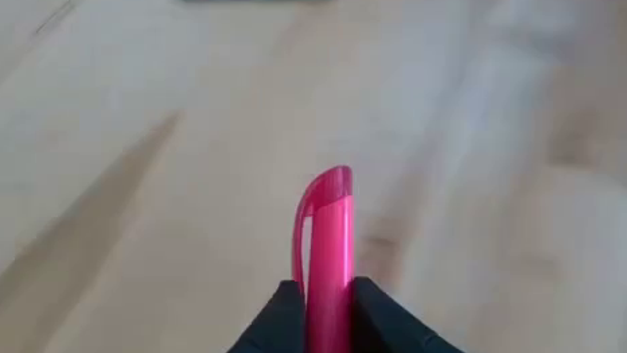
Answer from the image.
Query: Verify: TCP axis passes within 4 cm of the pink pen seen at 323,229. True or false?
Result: True.
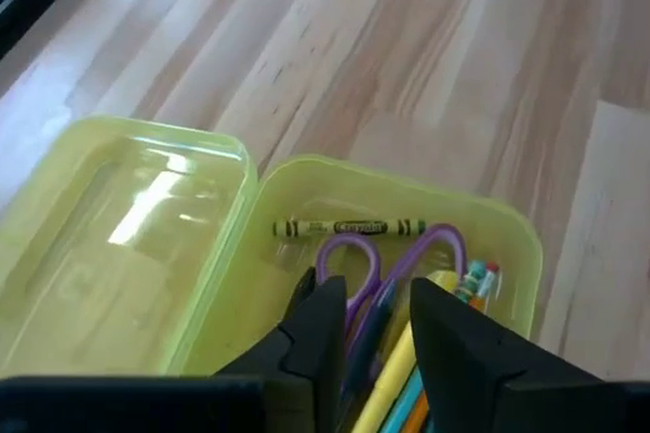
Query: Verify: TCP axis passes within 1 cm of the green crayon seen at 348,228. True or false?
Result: False.
